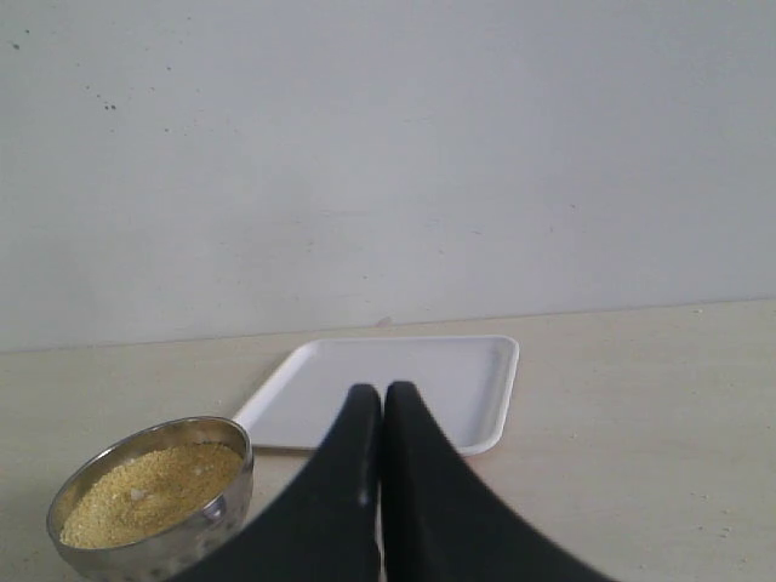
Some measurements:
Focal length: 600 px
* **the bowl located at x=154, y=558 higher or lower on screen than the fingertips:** lower
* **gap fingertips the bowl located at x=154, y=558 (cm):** 32.7
